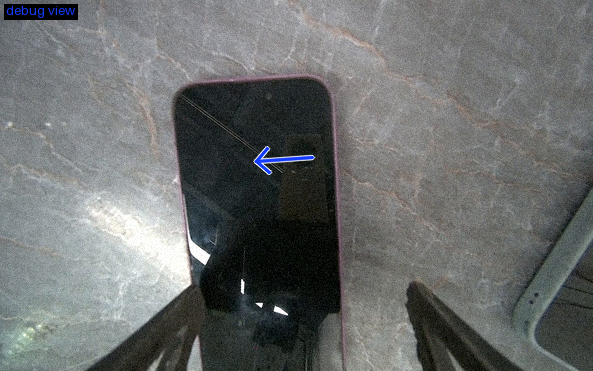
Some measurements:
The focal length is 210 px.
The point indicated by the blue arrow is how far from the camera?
9.5 cm
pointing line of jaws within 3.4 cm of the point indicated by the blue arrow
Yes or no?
no
